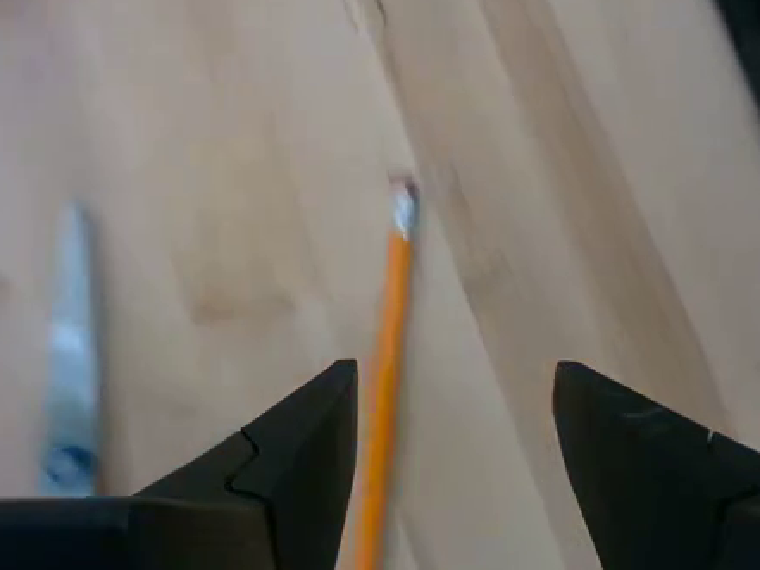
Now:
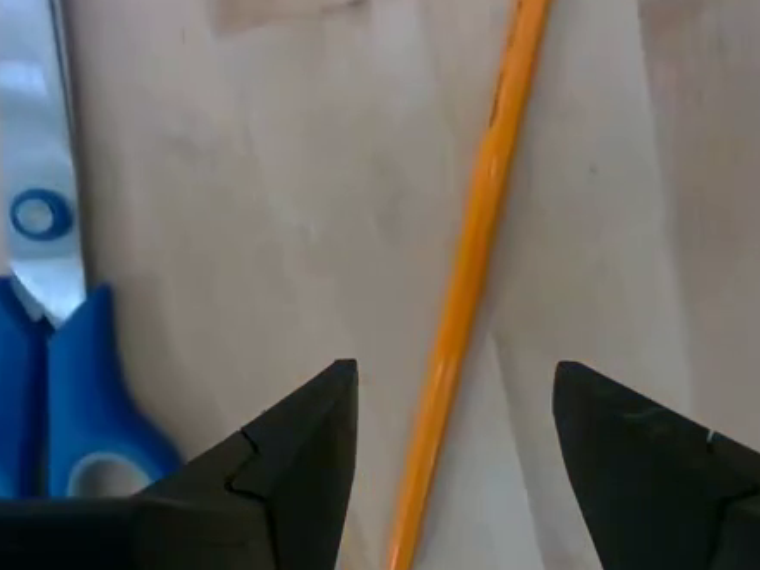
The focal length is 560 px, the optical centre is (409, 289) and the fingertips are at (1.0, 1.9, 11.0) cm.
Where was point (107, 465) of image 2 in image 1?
out of view
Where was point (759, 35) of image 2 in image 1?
[540, 292]
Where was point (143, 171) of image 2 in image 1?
[144, 424]
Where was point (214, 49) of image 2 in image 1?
[194, 334]
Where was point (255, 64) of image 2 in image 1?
[222, 342]
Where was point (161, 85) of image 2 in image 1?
[157, 362]
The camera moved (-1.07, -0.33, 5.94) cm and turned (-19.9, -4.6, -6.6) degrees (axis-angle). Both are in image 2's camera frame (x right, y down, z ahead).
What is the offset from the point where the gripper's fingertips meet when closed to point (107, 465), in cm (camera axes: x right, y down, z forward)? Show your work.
Match in image 1: out of view, so can't triangulate
Depth by eye ≈ 12.9 cm
Right of the camera = (x − centre x) × depth ÷ focal length = (107 − 409) × 12.9 ÷ 560 = -7.0 cm
Down from the camera = (y − centre y) × depth ÷ focal length = (465 − 289) × 12.9 ÷ 560 = 4.1 cm
Offset = (right, down, depth) − fingertips = (-7.0, 4.1, 12.9) − (1.0, 1.9, 11.0) = (-8.0, 2.2, 1.9) cm
If I closed now, would that point be between the fingertips? no
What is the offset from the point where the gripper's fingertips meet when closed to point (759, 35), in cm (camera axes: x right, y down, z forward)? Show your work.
Match in image 1: (540, 292)
Lens distortion: small
With the camera's turn undone = (540, 292) rotated by (19.9, 4.6, 6.6) degrees = (608, 107)
Disparity in x = 608 − 759 = -151 px
Pixels from centre = 608 − 409 = 199 px
Depth = (focal length × move right − pixels from centre × move ahead) ÷ disparity = (560 × (-1.07) − 199 × 5.94) ÷ (-151) = (-599.2 − 1182.06) ÷ (-151) = -1781.26 ÷ (-151) = 11.8 cm
Right of the camera = (x − centre x) × depth ÷ focal length = (759 − 409) × 11.8 ÷ 560 = 7.4 cm
Down from the camera = (y − centre y) × depth ÷ focal length = (35 − 289) × 11.8 ÷ 560 = -5.4 cm
Offset = (right, down, depth) − fingertips = (7.4, -5.4, 11.8) − (1.0, 1.9, 11.0) = (6.4, -7.3, 0.8) cm
If I closed now, would that point be between the fingertips? no
